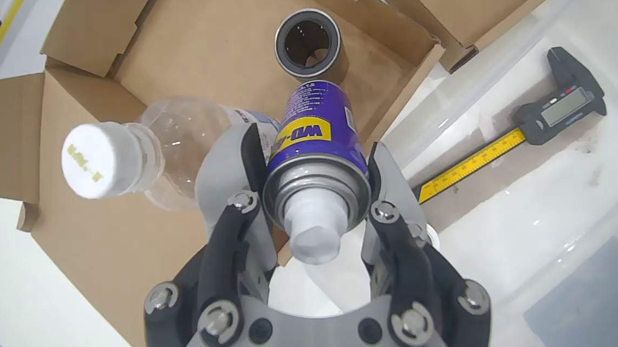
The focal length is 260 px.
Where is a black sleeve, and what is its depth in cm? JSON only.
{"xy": [309, 42], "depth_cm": 23.3}
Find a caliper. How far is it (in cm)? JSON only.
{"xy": [549, 108], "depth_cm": 20.9}
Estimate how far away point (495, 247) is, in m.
0.24
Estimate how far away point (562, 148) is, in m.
0.22
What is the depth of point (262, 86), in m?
0.27
